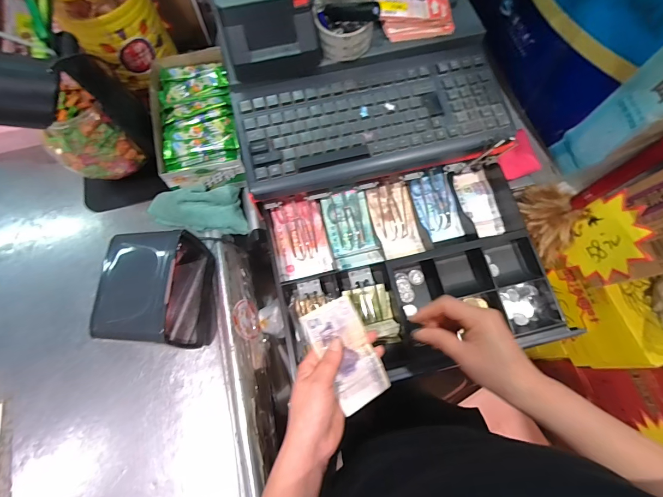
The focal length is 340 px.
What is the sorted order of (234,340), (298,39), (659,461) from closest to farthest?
(659,461) → (298,39) → (234,340)

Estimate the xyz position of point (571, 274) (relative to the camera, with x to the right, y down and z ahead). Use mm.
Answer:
(474, 52, 665)

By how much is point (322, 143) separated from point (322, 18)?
17.2 centimetres

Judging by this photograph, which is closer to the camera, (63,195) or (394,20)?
(394,20)

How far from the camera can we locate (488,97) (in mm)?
492

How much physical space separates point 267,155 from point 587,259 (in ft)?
1.876

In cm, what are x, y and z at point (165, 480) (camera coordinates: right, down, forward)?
(-22.4, 31.3, 45.5)

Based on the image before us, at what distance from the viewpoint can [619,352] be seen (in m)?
0.608

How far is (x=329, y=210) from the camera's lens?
1.713 feet

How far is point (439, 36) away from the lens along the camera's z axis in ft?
1.651

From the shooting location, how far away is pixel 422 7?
493 mm

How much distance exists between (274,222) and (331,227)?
0.289 feet

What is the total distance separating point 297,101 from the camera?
18.86 inches

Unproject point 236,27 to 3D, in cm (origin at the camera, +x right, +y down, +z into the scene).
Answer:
(-12.1, -28.1, 42.6)

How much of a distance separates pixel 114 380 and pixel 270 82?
0.492 m

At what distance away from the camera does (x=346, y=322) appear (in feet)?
1.288

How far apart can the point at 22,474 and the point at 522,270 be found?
75.1 cm

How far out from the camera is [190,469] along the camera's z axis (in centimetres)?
46.4

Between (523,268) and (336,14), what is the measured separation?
1.487 feet

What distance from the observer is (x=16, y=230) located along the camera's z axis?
1.839ft

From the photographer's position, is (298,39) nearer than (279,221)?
Yes

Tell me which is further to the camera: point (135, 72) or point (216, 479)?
point (135, 72)

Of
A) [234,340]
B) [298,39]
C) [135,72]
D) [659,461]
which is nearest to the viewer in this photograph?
[659,461]
